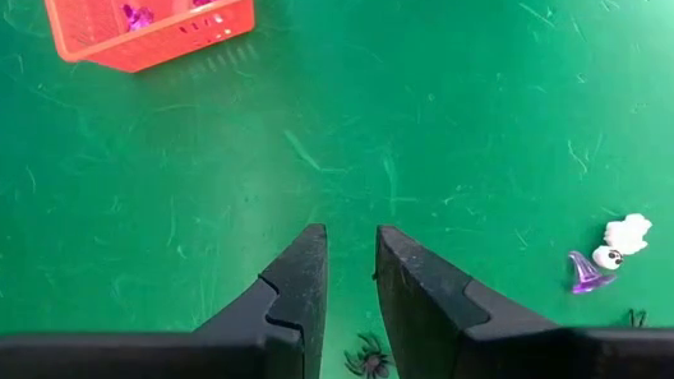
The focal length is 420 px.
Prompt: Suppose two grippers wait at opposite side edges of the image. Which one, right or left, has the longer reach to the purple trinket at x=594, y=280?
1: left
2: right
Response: 1

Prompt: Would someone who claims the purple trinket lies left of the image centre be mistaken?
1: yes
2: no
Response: 1

